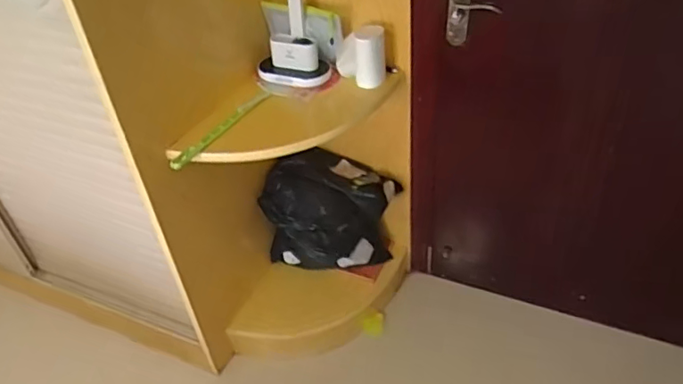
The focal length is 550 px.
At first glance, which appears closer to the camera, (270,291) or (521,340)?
(521,340)

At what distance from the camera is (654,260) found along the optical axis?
1.538 meters

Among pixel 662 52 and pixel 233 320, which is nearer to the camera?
pixel 662 52

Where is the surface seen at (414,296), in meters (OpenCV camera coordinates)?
(0.230, 0.332, 1.730)

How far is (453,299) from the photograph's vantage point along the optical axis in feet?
5.533

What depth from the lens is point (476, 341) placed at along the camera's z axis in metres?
1.619

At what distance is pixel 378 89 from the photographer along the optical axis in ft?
4.440

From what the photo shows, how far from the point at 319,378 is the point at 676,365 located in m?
0.965

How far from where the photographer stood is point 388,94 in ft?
4.516

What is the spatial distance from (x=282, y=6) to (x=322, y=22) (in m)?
0.152

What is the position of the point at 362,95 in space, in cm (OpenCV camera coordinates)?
(5.2, -24.1, 136.0)

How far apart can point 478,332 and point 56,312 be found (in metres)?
1.466

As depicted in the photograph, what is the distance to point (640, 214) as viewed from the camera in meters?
1.533

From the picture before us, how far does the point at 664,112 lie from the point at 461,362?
0.882 metres

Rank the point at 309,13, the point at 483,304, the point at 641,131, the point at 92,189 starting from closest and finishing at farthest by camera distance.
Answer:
the point at 309,13 < the point at 641,131 < the point at 483,304 < the point at 92,189

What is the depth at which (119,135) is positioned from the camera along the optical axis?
1.065 metres

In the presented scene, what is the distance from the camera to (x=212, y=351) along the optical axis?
5.354 ft

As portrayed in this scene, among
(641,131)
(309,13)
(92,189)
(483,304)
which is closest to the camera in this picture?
(309,13)

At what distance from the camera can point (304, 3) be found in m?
1.320

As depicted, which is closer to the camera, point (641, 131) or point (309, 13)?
point (309, 13)

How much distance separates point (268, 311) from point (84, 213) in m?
0.717

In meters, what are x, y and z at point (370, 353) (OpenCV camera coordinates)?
(0.091, 0.506, 1.715)

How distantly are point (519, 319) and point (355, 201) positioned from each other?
0.581 metres
